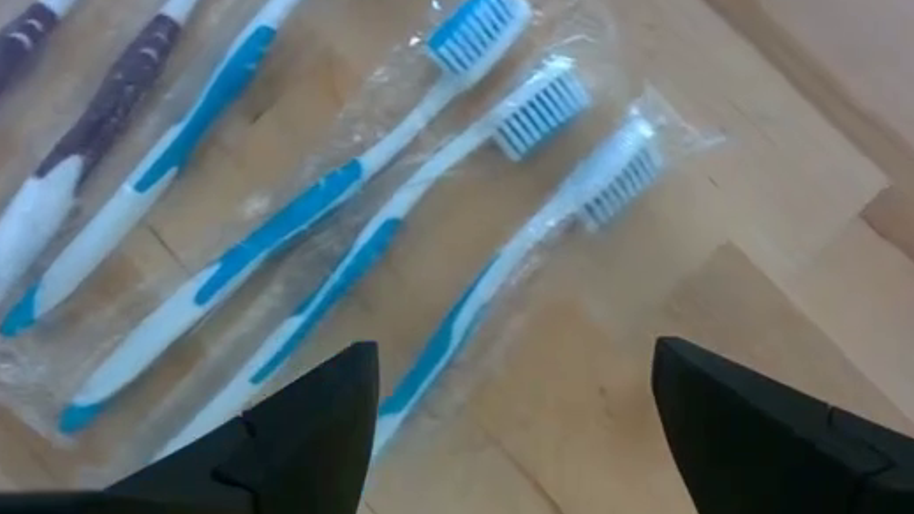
Query: For a student exercise: find the displacement, in the gripper frame, from the fingertips to the blue toothbrush located at (538,110). Give it in centimetres. No need to be exact.
Result: Right 1 cm; up 4 cm; forward 7 cm.
